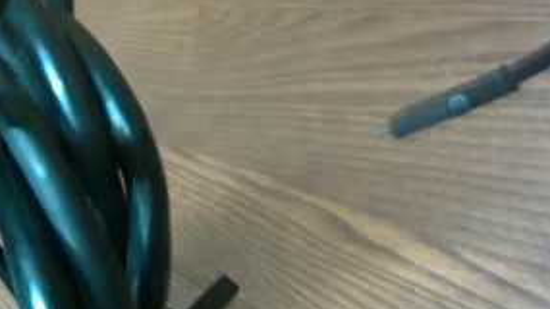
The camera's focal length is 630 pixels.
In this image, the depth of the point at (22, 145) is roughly 7cm.
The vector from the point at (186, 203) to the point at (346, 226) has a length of 13cm.
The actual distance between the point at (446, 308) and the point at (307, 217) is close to 10cm.
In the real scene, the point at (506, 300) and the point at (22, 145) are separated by 26cm, point to point.
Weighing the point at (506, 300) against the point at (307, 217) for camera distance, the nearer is the point at (506, 300).
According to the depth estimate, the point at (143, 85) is 54cm from the camera.
